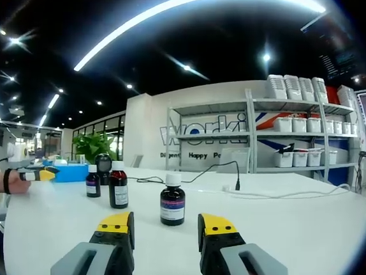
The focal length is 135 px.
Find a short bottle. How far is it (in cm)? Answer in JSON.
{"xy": [172, 201], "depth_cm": 22.2}
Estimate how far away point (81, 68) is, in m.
1.911
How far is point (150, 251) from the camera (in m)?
0.145
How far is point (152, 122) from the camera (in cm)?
342.4
